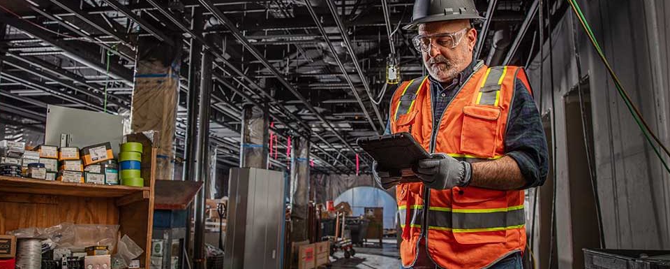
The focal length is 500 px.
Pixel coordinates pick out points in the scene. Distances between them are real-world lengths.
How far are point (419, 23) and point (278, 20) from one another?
521 centimetres

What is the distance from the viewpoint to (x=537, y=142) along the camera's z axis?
1320mm

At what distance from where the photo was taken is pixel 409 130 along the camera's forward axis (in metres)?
1.55

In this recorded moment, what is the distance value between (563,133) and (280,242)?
380 centimetres

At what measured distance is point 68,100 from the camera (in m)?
10.6

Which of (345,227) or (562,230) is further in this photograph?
(345,227)

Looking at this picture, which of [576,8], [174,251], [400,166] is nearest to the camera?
[400,166]

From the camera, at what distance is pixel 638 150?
10.6 feet

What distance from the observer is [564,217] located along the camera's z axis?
17.1 feet

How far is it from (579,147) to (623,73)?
74.3 inches

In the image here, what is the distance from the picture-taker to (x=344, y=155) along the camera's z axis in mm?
19474

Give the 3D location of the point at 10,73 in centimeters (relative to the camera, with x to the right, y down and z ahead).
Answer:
(-545, -102, 824)

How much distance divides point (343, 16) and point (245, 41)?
135 centimetres

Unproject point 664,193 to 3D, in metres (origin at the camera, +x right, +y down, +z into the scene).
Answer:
(1.81, 0.33, 2.86)

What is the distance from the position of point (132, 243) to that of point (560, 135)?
4.32 metres

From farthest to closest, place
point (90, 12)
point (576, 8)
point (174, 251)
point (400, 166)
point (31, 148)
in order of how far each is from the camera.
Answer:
point (90, 12) > point (174, 251) > point (31, 148) > point (576, 8) > point (400, 166)

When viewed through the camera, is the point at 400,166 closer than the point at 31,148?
Yes

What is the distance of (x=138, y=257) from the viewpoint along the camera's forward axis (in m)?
3.12

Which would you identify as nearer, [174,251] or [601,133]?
[601,133]

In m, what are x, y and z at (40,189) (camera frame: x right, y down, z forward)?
(-1.70, 0.32, 2.83)

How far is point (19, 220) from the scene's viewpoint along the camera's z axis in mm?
2888

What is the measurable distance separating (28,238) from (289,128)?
1013 cm

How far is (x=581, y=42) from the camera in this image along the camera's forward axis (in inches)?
181
